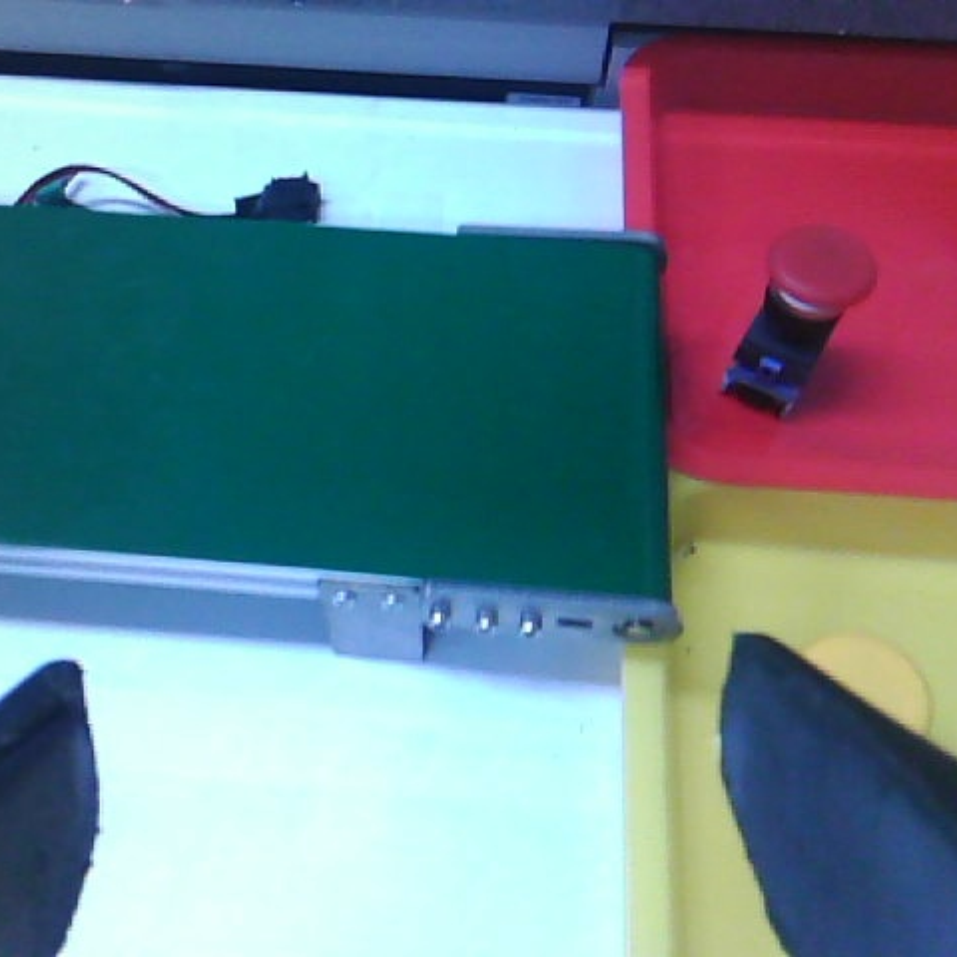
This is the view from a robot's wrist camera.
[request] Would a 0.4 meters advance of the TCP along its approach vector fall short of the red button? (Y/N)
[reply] N
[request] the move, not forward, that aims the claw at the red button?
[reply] 0.148 meters right and 0.011 meters up
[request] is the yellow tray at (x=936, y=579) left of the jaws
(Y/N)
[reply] N
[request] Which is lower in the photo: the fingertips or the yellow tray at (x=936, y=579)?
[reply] the fingertips
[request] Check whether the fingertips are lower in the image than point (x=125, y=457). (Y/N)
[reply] Y
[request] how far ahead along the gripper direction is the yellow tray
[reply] 0.236 meters
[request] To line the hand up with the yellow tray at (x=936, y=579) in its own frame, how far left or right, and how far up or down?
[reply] 0.198 meters right and 0.103 meters down
